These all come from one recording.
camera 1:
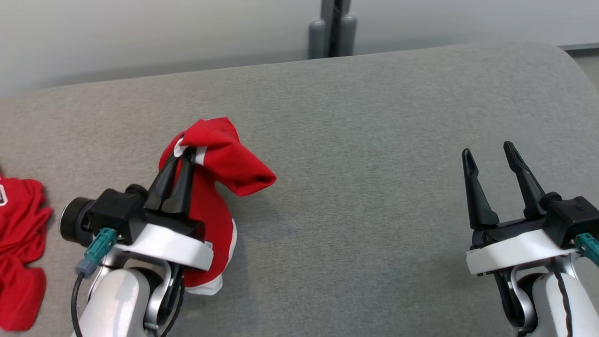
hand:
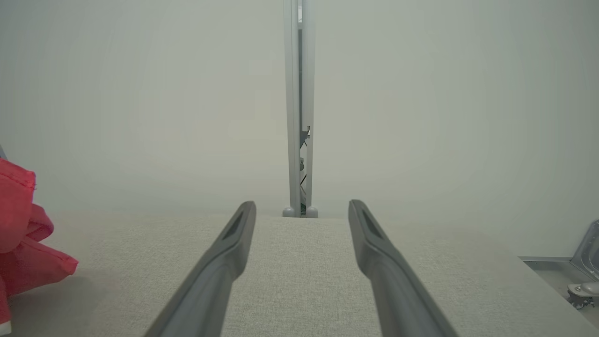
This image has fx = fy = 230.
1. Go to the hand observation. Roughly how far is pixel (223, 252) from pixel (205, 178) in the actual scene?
Approx. 0.718 m
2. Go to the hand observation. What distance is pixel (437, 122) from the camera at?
Approx. 0.636 m
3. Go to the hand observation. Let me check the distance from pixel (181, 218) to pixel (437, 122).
Approx. 0.691 m
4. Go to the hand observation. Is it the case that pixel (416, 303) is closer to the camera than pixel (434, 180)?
Yes
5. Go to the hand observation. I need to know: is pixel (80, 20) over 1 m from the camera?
No
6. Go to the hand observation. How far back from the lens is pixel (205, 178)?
Approx. 0.738 m
